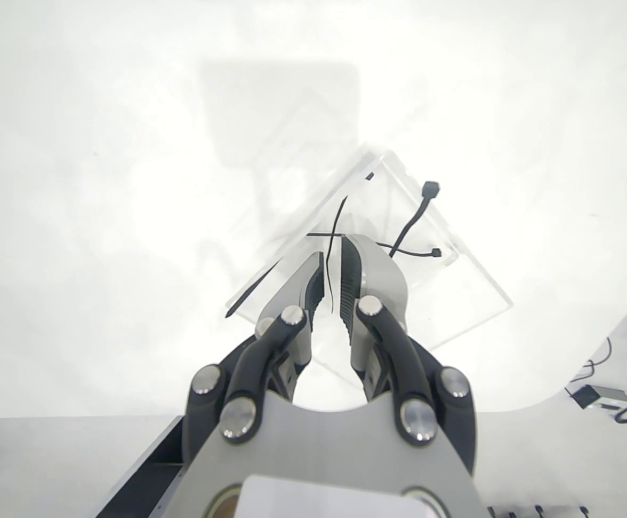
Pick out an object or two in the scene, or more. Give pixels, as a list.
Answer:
- clear tray [291, 238]

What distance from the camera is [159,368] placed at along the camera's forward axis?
8.29 inches

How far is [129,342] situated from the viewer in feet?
0.637

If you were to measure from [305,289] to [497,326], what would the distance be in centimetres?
16.0

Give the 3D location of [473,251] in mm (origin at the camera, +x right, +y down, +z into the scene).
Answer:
(97, -5, 136)

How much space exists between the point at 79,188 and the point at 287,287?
12.1 cm

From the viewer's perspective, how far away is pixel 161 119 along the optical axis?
4.32 inches

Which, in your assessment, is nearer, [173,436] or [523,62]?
[523,62]

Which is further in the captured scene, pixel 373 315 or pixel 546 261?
pixel 546 261

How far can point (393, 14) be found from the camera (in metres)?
0.084

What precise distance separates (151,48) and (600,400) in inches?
89.51

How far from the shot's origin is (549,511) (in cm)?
234.9

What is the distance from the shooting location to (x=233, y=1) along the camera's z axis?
0.283ft

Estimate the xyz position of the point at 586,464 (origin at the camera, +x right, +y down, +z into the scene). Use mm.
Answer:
(2224, 1667, 1808)

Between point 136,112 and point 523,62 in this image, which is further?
point 136,112

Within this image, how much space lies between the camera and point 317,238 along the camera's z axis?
0.138m

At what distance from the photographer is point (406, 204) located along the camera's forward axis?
0.404 feet

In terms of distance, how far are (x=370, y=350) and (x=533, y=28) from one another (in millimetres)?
138
